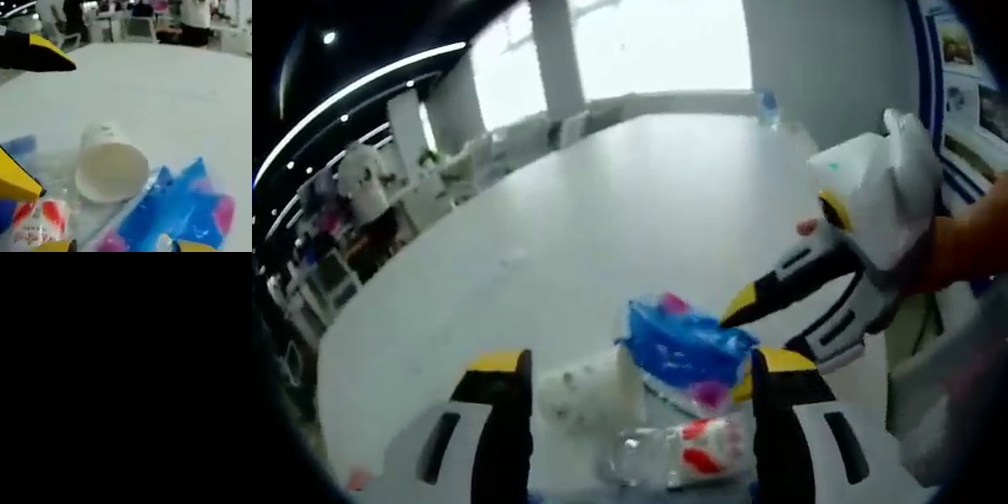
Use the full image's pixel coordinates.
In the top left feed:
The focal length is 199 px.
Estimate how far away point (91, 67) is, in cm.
61.4
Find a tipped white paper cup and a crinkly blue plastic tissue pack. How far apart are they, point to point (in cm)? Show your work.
Tipped white paper cup: at (110, 164), depth ~ 18.4 cm
Crinkly blue plastic tissue pack: at (170, 225), depth ~ 14.9 cm
Offset in the image plane ~ 6.9 cm
Depth offset = 18.4 - 14.9 = 3.5 cm
Straight-line distance = sqrt(offset in the image plane**2 + depth offset**2) = sqrt(6.9**2 + 3.5**2) = 7.7 cm
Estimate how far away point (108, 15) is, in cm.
281.2
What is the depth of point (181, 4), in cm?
184.0
